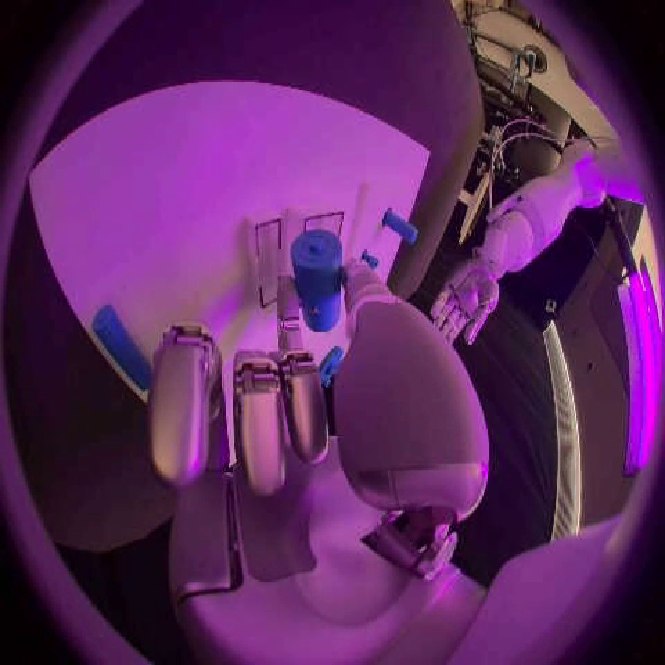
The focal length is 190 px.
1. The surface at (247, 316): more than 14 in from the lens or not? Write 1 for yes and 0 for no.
0
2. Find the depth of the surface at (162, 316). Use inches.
3.6 in
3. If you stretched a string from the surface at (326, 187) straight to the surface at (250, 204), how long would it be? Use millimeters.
66 mm
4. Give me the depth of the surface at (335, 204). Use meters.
0.153 m
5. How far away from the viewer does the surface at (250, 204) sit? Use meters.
0.101 m
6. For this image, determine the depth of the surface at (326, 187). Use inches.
5.3 in
